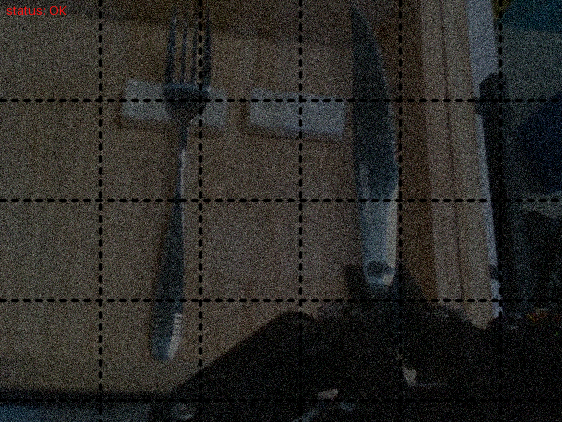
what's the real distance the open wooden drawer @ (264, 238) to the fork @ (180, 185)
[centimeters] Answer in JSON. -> {"estimate_cm": 7.2}
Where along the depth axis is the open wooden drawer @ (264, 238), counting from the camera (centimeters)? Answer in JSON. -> {"estimate_cm": 38.5}
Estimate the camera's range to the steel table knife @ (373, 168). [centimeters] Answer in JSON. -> {"estimate_cm": 18.2}
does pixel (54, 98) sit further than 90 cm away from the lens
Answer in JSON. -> {"estimate": false}
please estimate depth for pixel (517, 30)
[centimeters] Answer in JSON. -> {"estimate_cm": 125.4}
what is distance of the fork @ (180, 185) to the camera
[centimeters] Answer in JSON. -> {"estimate_cm": 38.2}
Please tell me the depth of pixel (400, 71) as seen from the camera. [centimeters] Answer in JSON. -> {"estimate_cm": 38.2}
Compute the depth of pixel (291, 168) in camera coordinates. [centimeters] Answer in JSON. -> {"estimate_cm": 40.5}
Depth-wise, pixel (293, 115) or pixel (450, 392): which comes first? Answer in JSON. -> {"estimate": "pixel (450, 392)"}
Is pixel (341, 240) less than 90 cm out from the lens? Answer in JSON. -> {"estimate": true}
